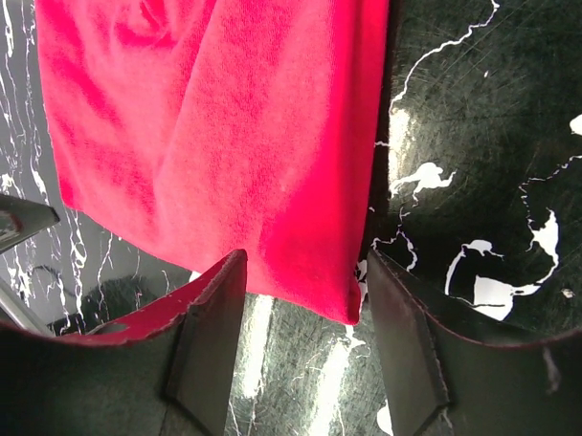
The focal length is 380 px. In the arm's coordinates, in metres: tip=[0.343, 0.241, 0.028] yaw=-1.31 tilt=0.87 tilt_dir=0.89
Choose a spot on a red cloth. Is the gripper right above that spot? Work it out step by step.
Red cloth: pixel (212, 103)
Where the gripper would land: (305, 259)
Gap right in the picture ≈ -0.039 m
Gap up in the picture ≈ 0.061 m
Picture right, in the arm's axes = (cos(yaw), sin(yaw)) = (cos(-1.31), sin(-1.31)) = (0.258, -0.966)
Picture up, in the arm's axes = (-sin(yaw), cos(yaw)) = (0.966, 0.258)
Move = gap right · picture right + gap up · picture up = -0.039 · (0.258, -0.966) + 0.061 · (0.966, 0.258) = (0.049, 0.053) m
New position = tip + move = (0.343, 0.241) + (0.049, 0.053) = (0.392, 0.294) m
Length of the move = √(0.049² + 0.053²) = 0.072 m
Lined up (within 0.02 m)? 0.072 ≥ 0.02, so no
